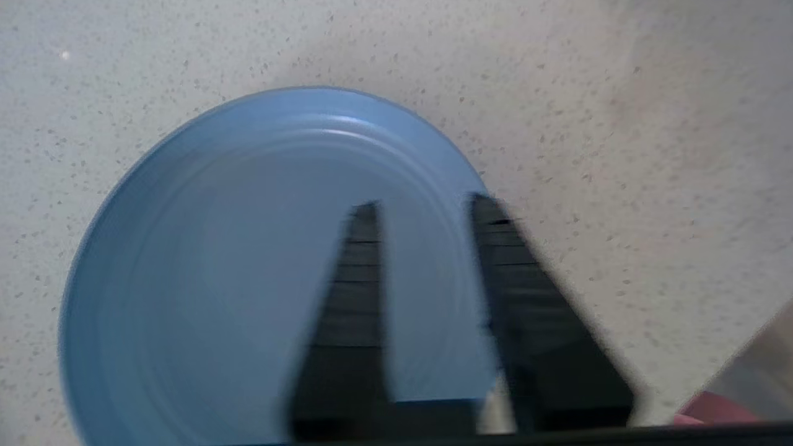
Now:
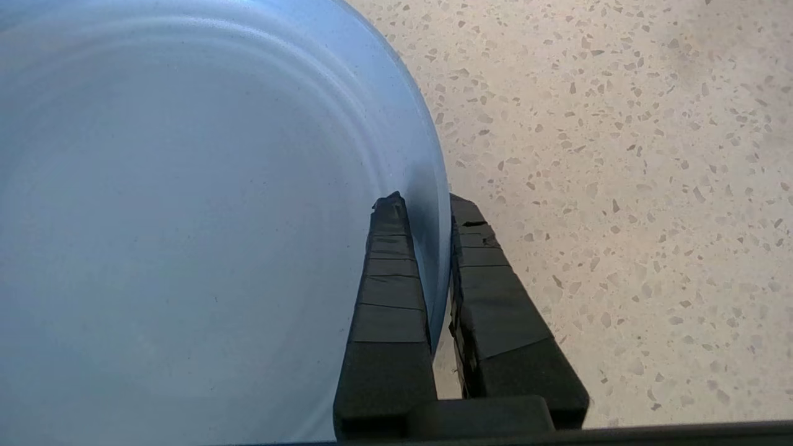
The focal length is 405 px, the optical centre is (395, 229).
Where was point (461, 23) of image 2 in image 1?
[461, 99]
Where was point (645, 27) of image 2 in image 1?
[592, 92]
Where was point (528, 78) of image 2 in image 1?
[509, 133]
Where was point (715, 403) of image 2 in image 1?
[648, 346]
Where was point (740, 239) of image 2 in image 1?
[664, 234]
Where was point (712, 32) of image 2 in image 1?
[641, 92]
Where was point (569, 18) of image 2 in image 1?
[537, 90]
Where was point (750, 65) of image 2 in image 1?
[669, 113]
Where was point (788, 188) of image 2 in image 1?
[699, 197]
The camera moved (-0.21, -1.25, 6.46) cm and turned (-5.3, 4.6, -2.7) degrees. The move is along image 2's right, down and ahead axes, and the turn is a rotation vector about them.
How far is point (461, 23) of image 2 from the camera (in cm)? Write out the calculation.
Same point in image 1: (461, 99)
Lens distortion: small
Corrected for the turn = (461, 99) rotated by (5.3, -4.6, 2.7) degrees = (437, 61)
Disparity in y = 61 − 23 = 38 px
Pixels from centre = 61 − 229 = -168 px
Depth = (focal length × move down − pixels from centre × move ahead) / disparity = (405 × (-1.25) − (-168) × 6.46) / 38 = (-506.25 − (-1085.28)) / 38 = 579.03 / 38 = 15.2 cm
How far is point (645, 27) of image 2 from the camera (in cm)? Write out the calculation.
Same point in image 1: (592, 92)
Lens distortion: small
Corrected for the turn = (592, 92) rotated by (5.3, -4.6, 2.7) degrees = (566, 63)
Disparity in x = 566 − 645 = -79 px
Pixels from centre = 566 − 395 = 171 px
Depth = (focal length × move right − pixels from centre × move ahead) / disparity = (405 × (-0.21) − 171 × 6.46) / (-79) = (-85.05 − 1104.66) / (-79) = -1189.71 / (-79) = 15.1 cm
